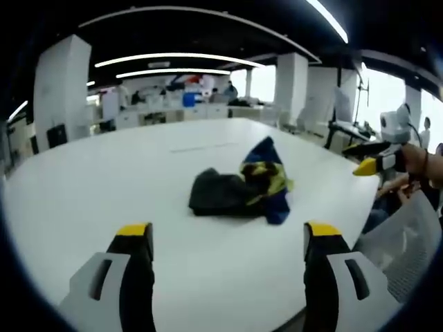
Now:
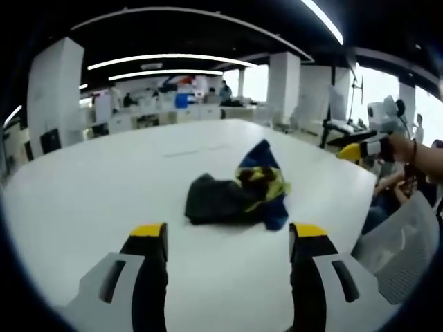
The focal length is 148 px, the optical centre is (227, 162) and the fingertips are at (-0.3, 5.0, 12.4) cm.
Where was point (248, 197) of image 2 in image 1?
[250, 190]
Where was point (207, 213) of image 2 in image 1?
[210, 204]
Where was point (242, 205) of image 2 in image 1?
[244, 198]
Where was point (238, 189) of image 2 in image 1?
[241, 183]
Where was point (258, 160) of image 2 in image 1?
[262, 155]
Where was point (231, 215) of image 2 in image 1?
[233, 207]
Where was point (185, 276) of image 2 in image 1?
[185, 266]
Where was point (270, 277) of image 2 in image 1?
[270, 270]
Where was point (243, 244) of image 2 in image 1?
[245, 237]
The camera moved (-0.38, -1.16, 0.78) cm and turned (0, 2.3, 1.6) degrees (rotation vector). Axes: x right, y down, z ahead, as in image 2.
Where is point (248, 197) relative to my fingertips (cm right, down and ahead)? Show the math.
Same point in image 1: (250, 190)
Lens distortion: small
With the camera's turn undone = (250, 190) rotated by (0, -2.3, -1.6) degrees = (245, 189)
Parallax in y = 189 − 197 = -8 px, too small to triangulate
Depth by eye ≈ 25.0 cm
Right of the camera ≈ 3.7 cm
Down from the camera ≈ 6.1 cm
From the fingertips = (right, down, depth) − fingertips = (3.7, 6.1, 25.0) − (-0.3, 5.0, 12.4) = (4.0, 1.1, 12.6) cm
Would the fingertips close on that exact spot? no
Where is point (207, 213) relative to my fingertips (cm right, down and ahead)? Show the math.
Same point in image 1: (210, 204)
Lens distortion: small
With the camera's turn undone = (210, 204) rotated by (0, -2.3, -1.6) degrees = (205, 205)
Parallax in y = 205 − 213 = -8 px, too small to triangulate
Depth by eye ≈ 24.5 cm
Right of the camera ≈ -3.5 cm
Down from the camera ≈ 8.9 cm
From the fingertips = (right, down, depth) − fingertips = (-3.5, 8.9, 24.5) − (-0.3, 5.0, 12.4) = (-3.2, 3.9, 12.1) cm
Would the fingertips close on that exact spot? no
